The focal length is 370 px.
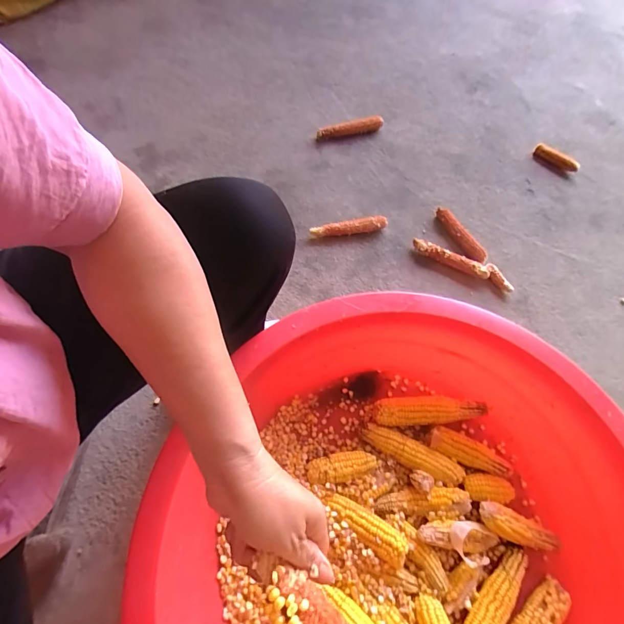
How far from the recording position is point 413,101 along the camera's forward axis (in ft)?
3.564

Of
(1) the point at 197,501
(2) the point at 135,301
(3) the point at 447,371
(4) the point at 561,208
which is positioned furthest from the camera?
(4) the point at 561,208

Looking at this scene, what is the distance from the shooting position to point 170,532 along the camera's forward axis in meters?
0.450

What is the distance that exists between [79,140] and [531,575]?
31.73 inches

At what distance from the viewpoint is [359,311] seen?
57.7 centimetres

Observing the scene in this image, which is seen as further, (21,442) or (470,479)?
(470,479)

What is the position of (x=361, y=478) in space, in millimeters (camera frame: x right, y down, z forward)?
(81, 272, 605)

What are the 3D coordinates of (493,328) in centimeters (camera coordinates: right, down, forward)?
(29.0, 2.6, 59.0)

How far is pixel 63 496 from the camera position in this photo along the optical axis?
558 mm

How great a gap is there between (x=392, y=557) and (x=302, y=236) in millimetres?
623

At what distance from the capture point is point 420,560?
56.6 centimetres

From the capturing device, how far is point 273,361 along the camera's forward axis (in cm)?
56.0

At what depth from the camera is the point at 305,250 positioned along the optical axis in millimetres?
824

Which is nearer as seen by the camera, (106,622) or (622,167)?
(106,622)

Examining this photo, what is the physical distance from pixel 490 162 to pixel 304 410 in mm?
838

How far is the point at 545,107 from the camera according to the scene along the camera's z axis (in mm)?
1116

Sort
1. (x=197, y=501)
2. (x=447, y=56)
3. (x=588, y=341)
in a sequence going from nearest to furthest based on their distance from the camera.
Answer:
1. (x=197, y=501)
2. (x=588, y=341)
3. (x=447, y=56)

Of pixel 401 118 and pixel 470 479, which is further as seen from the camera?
pixel 401 118

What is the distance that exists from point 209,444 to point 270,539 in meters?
0.078

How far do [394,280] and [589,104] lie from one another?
844 mm

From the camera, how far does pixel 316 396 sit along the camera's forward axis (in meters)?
0.685

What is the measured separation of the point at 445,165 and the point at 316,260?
46.8cm

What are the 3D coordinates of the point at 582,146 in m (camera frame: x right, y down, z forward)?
(0.765, -0.468, 1.048)
